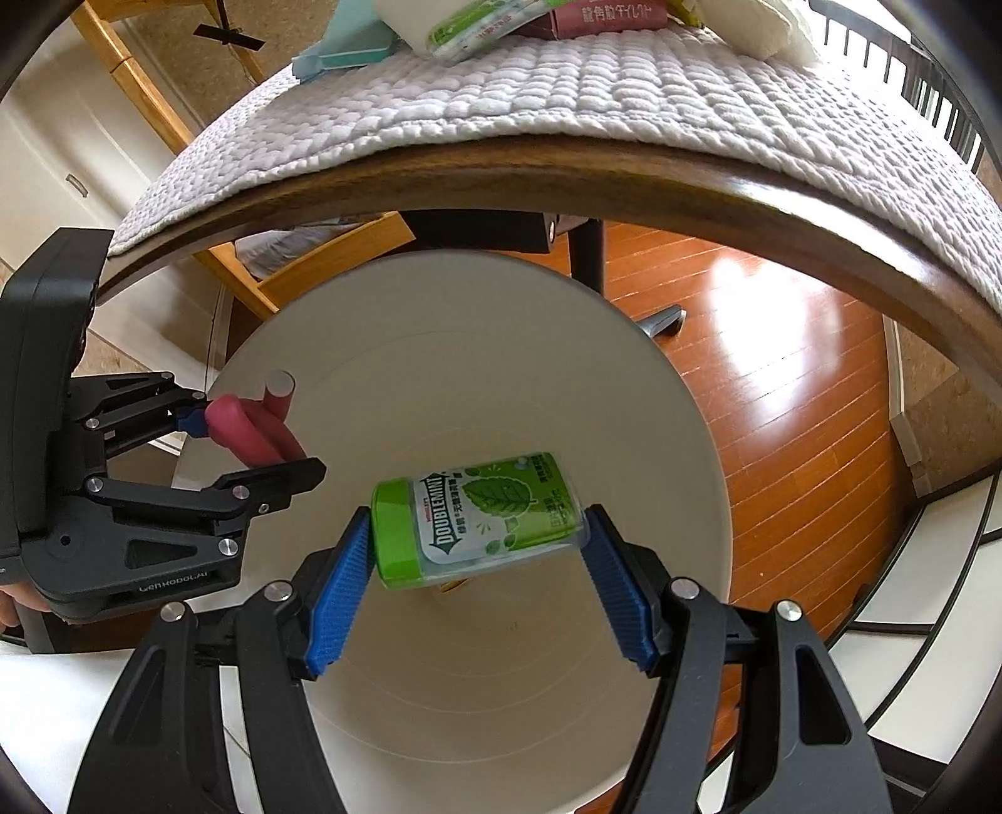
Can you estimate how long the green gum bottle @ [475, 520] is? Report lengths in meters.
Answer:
Probably 0.063 metres.
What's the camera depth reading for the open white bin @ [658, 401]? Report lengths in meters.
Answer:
It's 0.147 metres away.
